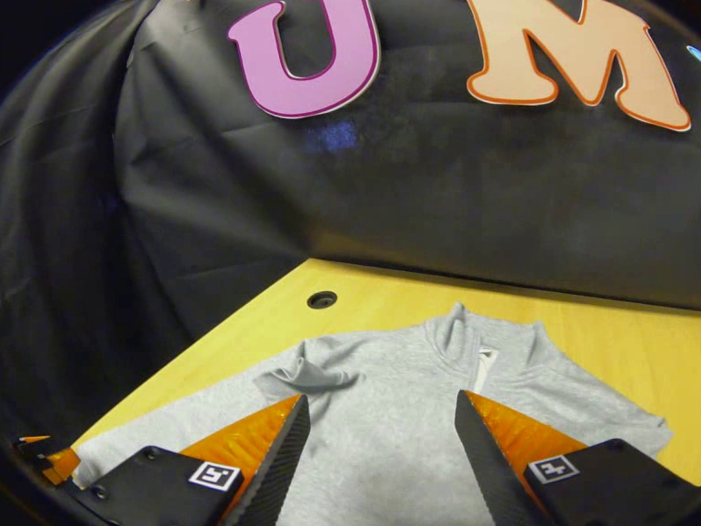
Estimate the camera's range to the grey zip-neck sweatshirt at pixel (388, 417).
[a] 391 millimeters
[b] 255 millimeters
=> b
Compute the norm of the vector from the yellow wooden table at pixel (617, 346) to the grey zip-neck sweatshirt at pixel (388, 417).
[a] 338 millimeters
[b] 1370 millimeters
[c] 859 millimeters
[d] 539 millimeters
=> a
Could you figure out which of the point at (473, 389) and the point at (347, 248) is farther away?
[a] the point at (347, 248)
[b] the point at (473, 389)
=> a
